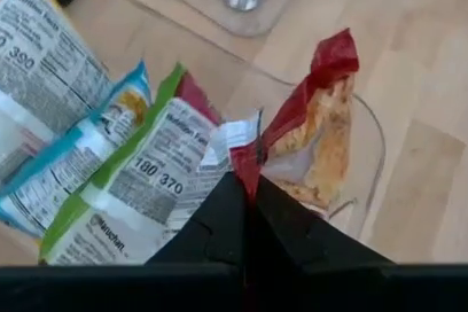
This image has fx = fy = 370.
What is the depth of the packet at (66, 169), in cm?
19.6
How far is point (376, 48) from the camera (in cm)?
33.0
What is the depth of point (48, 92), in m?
0.190
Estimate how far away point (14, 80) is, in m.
0.178
